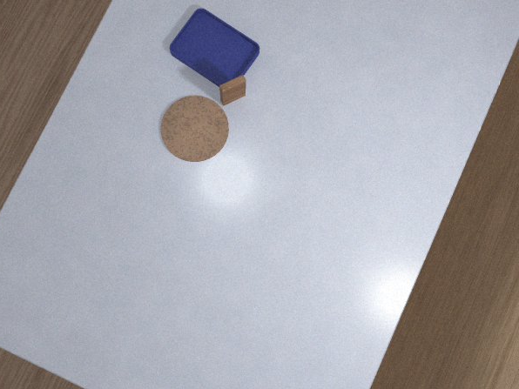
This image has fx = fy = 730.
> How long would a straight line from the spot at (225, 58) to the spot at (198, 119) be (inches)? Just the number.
3.9
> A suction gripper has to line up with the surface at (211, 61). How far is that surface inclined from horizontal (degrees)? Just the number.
0
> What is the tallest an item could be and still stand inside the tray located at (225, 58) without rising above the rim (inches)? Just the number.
0.4
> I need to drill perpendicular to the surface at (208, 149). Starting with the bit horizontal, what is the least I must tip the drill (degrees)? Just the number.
90
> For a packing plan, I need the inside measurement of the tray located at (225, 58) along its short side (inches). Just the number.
3.1
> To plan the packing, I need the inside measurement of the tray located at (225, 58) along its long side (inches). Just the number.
4.3
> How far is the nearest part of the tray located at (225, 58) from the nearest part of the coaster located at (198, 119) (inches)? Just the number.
0.9
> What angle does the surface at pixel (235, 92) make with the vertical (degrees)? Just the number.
0
